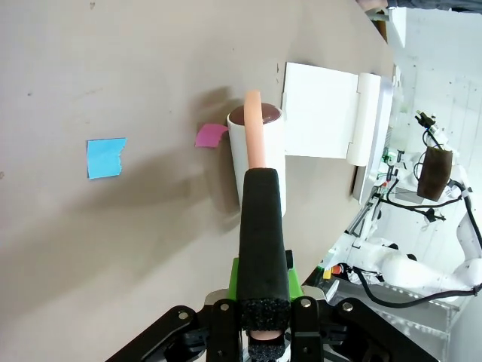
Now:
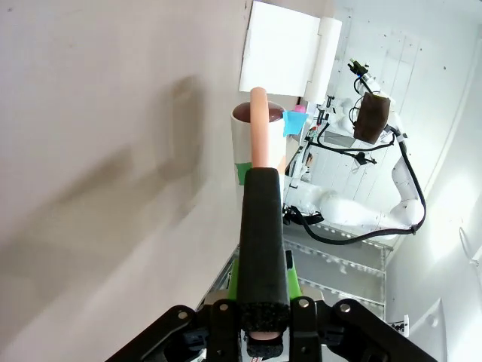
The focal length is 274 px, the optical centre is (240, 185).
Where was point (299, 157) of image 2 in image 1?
[368, 214]
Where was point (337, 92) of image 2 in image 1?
[407, 146]
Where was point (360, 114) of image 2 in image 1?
[423, 169]
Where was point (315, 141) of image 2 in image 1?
[385, 198]
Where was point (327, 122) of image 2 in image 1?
[396, 178]
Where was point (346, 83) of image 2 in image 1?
[415, 136]
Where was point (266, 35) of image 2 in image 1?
[303, 97]
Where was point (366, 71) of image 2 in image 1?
[433, 122]
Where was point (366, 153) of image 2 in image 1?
[435, 209]
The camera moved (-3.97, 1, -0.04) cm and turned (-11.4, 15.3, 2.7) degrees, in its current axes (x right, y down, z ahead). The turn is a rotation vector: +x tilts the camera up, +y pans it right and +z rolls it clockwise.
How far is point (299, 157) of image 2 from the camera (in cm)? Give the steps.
Same point in image 1: (368, 214)
Lens distortion: too large to triangulate
Estimated depth ≈ 231.9 cm
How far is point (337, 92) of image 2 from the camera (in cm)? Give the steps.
Same point in image 1: (407, 146)
Lens distortion: too large to triangulate
Estimated depth ≈ 333.8 cm
